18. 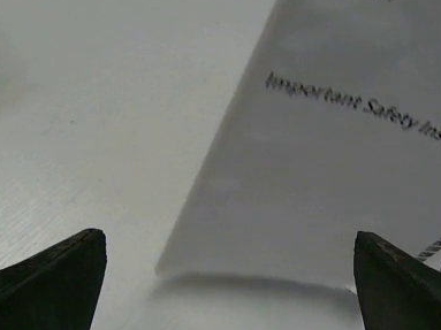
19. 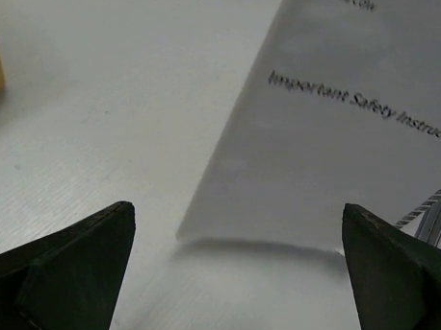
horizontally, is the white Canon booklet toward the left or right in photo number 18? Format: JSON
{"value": "right"}

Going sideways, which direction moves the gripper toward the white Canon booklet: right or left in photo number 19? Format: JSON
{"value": "right"}

